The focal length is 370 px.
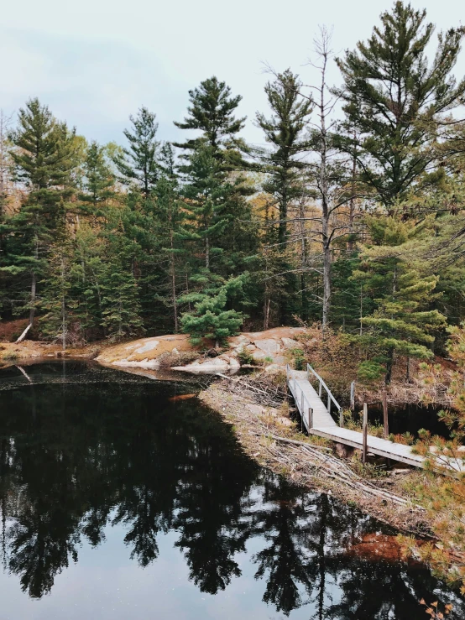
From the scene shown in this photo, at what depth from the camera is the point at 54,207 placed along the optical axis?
31.4 metres

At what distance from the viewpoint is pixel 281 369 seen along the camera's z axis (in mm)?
19156

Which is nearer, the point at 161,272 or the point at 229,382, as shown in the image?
the point at 229,382

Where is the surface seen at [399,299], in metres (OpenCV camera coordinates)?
(6.86, -0.45, 15.24)

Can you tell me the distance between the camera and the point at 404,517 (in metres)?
7.28

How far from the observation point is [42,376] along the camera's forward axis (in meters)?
21.0

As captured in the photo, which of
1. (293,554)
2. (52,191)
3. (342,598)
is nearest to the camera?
(342,598)

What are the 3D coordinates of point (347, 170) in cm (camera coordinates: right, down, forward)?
(641, -780, 2072)

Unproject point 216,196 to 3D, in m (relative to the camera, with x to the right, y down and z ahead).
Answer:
(-1.14, -7.88, 25.75)

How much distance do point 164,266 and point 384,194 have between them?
1901 centimetres

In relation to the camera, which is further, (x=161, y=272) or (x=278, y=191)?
(x=161, y=272)

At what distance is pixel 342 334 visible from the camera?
16.5 m

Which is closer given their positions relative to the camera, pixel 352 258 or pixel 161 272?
pixel 352 258

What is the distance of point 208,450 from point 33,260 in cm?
2460

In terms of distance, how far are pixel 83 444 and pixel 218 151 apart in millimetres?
23381

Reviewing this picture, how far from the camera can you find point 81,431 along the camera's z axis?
12.8 m

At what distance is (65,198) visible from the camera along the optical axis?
3341 centimetres

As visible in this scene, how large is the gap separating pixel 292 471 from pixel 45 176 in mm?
30085

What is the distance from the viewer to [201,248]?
2761cm

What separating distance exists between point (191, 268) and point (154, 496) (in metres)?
20.7

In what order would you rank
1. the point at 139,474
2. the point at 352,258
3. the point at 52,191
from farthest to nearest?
1. the point at 52,191
2. the point at 352,258
3. the point at 139,474

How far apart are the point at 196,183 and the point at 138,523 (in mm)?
22415

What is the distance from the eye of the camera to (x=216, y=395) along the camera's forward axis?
53.6 ft
